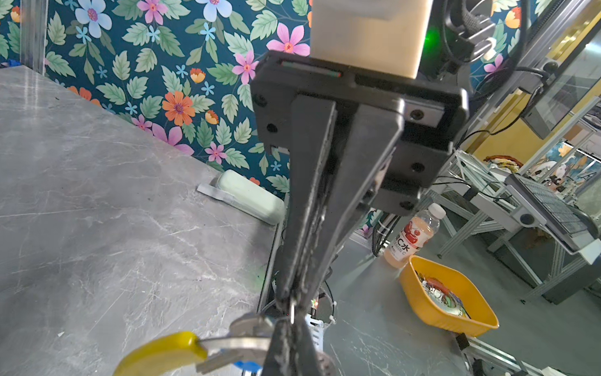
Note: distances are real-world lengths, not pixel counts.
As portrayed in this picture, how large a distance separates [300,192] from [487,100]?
2.185 feet

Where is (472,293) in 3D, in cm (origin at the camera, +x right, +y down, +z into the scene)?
(47.8, 27.4, 79.1)

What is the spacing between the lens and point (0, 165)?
433mm

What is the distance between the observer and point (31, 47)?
0.646m

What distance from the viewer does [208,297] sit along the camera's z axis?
45.6 centimetres

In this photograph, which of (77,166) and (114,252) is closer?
(114,252)

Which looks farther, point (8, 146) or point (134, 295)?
point (8, 146)

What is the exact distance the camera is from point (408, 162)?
15.5 centimetres

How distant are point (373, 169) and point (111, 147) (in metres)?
0.648

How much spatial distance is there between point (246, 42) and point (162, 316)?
0.548 meters

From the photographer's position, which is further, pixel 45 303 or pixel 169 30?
pixel 169 30

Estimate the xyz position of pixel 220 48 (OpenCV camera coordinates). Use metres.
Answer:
(-0.193, -0.312, 0.643)

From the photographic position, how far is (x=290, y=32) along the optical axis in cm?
61.1

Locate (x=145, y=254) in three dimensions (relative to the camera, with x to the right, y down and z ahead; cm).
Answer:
(-25.6, 10.2, 45.2)

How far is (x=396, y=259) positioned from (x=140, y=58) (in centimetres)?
82.8

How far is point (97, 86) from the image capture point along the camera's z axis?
70.5cm

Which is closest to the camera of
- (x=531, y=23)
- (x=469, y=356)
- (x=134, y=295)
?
(x=134, y=295)

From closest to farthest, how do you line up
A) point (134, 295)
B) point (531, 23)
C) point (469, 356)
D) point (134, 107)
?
point (134, 295)
point (531, 23)
point (469, 356)
point (134, 107)

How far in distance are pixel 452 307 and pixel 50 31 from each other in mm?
1220

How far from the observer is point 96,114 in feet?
2.089

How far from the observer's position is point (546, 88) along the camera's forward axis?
1.547ft

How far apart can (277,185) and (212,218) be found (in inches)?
10.13

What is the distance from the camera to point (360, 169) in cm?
11.7
